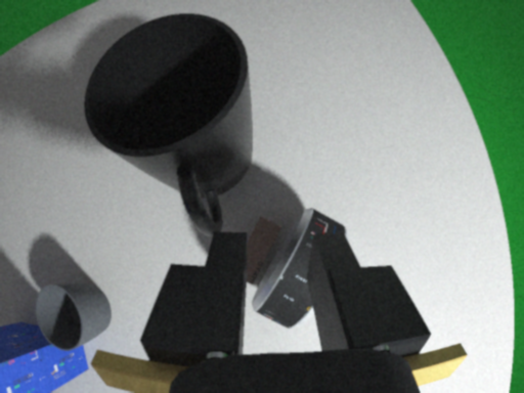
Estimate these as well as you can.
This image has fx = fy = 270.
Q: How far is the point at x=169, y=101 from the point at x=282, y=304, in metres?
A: 0.19
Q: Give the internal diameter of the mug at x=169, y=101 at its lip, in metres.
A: 0.09
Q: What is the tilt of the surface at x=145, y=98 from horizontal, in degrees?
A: 89
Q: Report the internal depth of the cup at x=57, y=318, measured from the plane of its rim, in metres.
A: 0.05
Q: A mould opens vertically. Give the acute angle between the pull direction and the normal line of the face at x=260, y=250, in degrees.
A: 0
